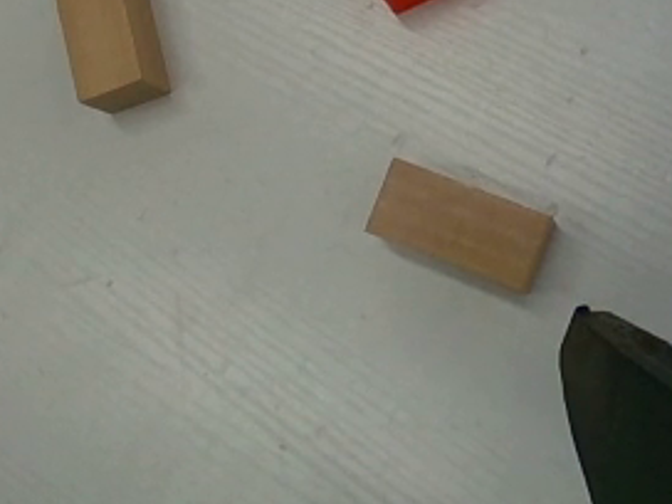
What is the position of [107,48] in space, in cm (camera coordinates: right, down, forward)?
(-7.6, -6.8, 31.8)

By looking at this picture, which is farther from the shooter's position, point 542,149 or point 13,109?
point 13,109

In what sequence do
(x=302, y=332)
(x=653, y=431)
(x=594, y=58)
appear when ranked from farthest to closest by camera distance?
(x=302, y=332) → (x=594, y=58) → (x=653, y=431)

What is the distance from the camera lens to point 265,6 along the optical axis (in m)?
0.330

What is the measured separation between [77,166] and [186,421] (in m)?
0.099

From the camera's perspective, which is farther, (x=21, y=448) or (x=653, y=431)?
(x=21, y=448)

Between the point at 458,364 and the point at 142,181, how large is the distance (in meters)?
0.125

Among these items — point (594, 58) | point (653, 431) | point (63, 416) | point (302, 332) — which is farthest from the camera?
point (63, 416)

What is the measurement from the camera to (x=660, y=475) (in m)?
0.114

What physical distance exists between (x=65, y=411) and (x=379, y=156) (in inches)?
5.62

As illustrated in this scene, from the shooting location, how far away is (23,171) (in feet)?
1.152

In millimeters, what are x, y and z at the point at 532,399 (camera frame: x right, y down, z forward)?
(59, 44, 304)

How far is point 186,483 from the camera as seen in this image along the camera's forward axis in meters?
0.331

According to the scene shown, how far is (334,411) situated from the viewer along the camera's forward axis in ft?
1.047

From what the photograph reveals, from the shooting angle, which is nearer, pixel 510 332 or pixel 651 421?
pixel 651 421

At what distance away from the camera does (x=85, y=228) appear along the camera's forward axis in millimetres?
344

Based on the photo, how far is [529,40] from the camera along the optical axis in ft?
1.009

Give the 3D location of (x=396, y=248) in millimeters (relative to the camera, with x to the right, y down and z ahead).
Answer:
(19, -1, 316)

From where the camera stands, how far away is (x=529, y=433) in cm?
30.4

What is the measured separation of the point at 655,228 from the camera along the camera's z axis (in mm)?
297

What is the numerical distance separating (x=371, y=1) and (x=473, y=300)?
103 millimetres

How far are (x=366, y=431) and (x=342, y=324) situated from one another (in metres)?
0.034

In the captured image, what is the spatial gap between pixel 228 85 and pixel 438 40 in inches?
2.88
